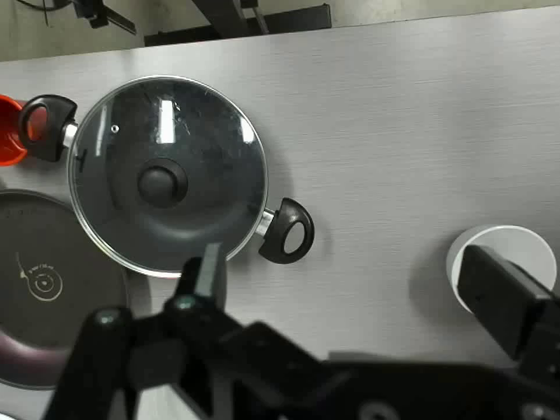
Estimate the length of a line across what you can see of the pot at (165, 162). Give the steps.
Real size ≈ 24.8 cm
Edge pixels: (89, 235), (248, 119)
Size in pixels = sqrt((248 - 89)^2 + (235 - 119)^2) = 197 px
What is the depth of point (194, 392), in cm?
11.2
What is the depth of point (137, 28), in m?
1.553
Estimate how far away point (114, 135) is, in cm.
49.8
